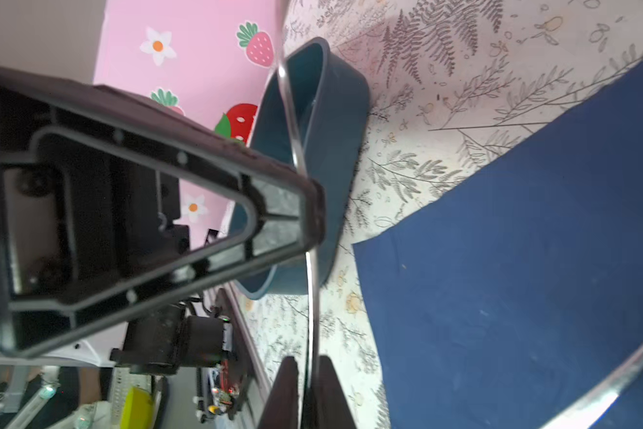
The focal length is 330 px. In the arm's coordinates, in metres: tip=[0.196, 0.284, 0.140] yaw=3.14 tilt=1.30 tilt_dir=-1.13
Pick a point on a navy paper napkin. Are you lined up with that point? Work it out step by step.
Navy paper napkin: pixel (530, 277)
Spot straight below the gripper: (529, 392)
Gap right in the picture ≈ 0.019 m
Gap up in the picture ≈ 0.045 m
Picture right, in the arm's axes = (cos(yaw), sin(yaw)) = (cos(3.14), sin(3.14)) = (-1.000, 0.002)
Picture up, in the arm's axes = (-sin(yaw), cos(yaw)) = (-0.002, -1.000)
Move = gap right × picture right + gap up × picture up = 0.019 × (-1.000, 0.002) + 0.045 × (-0.002, -1.000) = (-0.019, -0.045) m
Target = tip + move = (0.196, 0.284) + (-0.019, -0.045) = (0.177, 0.239) m
Length of the move = √((-0.019)² + (-0.045)²) = 0.049 m
Lined up (within 0.02 m)? 0.049 ≥ 0.02, so no
